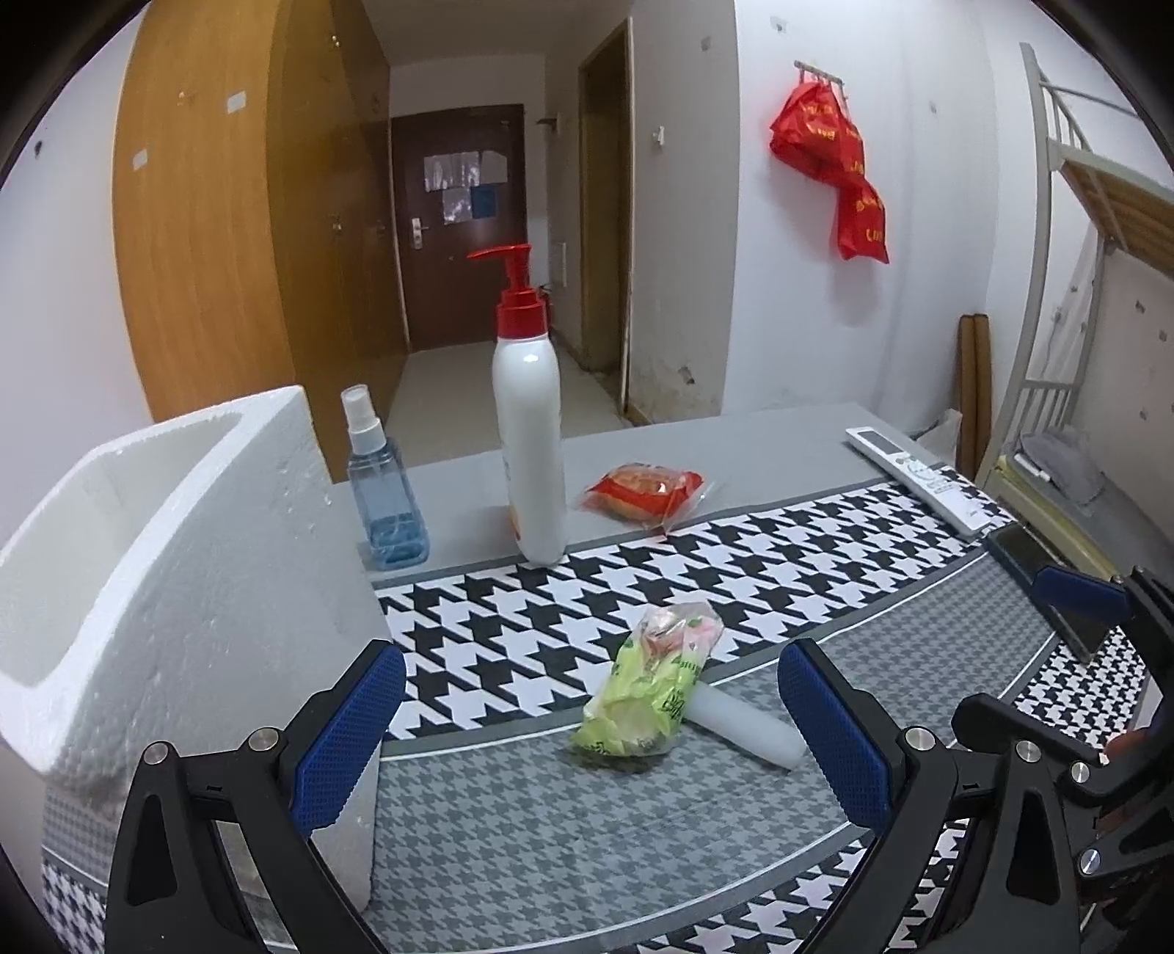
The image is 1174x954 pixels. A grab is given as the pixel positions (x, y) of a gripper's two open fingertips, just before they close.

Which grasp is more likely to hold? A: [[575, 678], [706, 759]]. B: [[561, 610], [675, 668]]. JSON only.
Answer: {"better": "A", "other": "finger_hits_object"}

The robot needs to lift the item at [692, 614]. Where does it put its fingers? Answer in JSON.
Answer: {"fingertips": [[593, 669], [710, 716]]}

